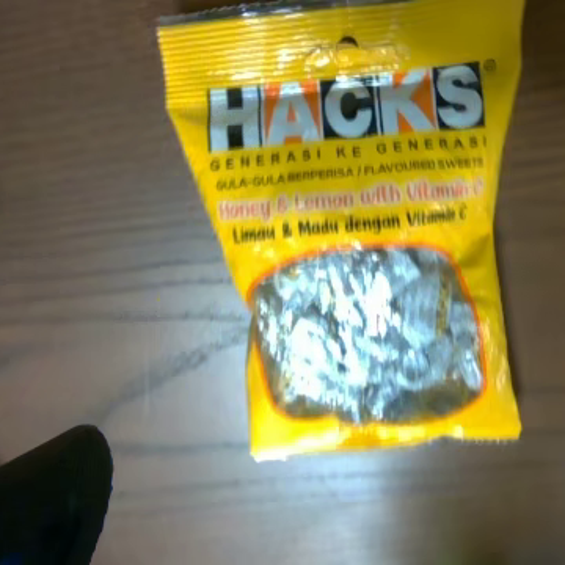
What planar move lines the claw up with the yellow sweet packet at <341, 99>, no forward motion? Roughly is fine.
0 inches left / 2 inches up
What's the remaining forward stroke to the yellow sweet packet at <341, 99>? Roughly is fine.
4 inches
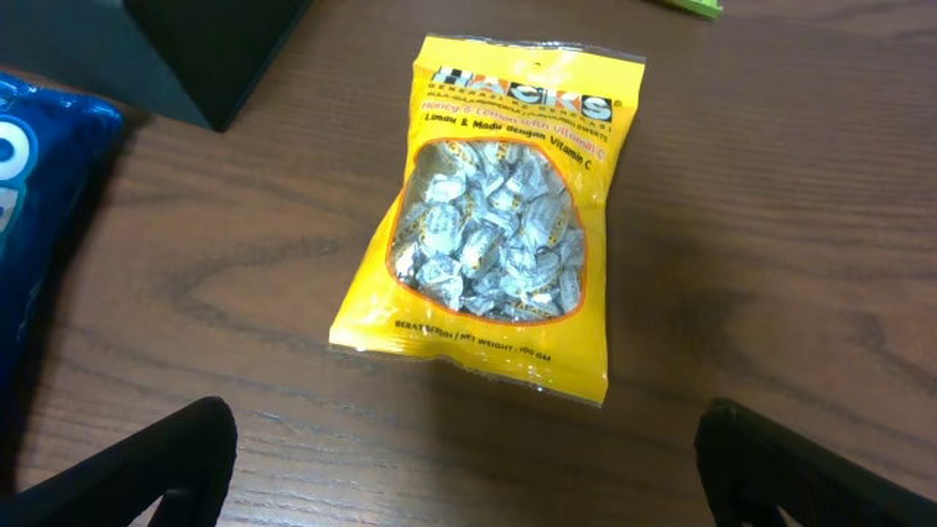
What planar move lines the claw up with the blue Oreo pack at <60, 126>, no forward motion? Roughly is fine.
7 inches left / 2 inches up
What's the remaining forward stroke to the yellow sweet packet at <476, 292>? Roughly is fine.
4 inches
